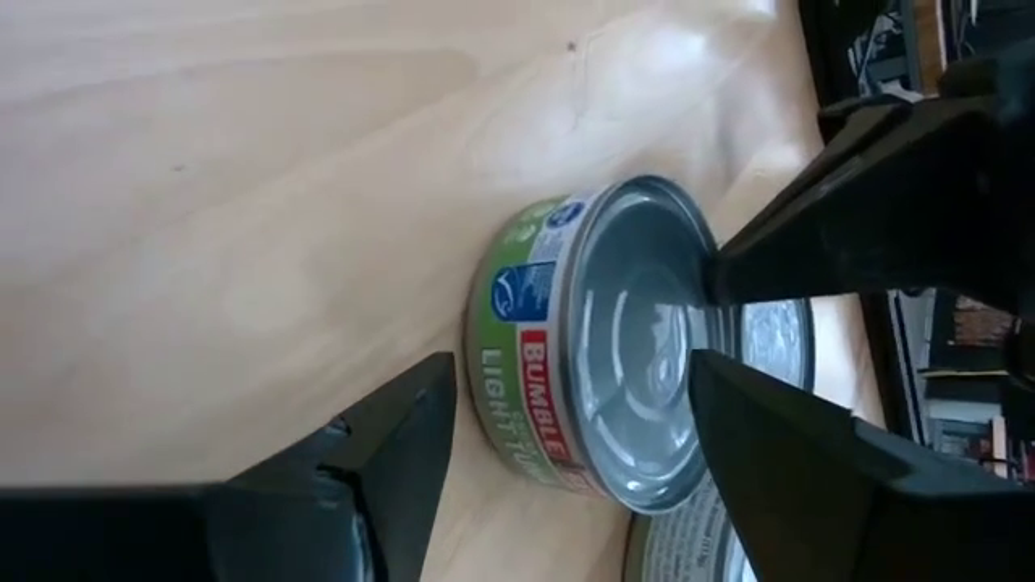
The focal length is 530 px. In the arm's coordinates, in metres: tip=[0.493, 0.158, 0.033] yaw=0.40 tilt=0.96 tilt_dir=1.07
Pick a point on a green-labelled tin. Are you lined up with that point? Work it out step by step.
Green-labelled tin: at (557, 364)
Going straight down, the gripper lands at: (556, 377)
Gap right in the picture ≈ -0.001 m
Gap up in the picture ≈ 0.003 m
Picture right, in the arm's axes = (cos(yaw), sin(yaw)) = (cos(0.40), sin(0.40)) = (0.921, 0.389)
Picture up, in the arm's axes = (-sin(yaw), cos(yaw)) = (-0.389, 0.921)
Move = gap right · picture right + gap up · picture up = -0.001 · (0.921, 0.389) + 0.003 · (-0.389, 0.921) = (-0.002, 0.002) m
New position = tip + move = (0.493, 0.158) + (-0.002, 0.002) = (0.491, 0.160) m
Distance to move = √((-0.002)² + 0.002²) = 0.003 m
Lined up (within 0.02 m)? 0.003 < 0.02, so yes
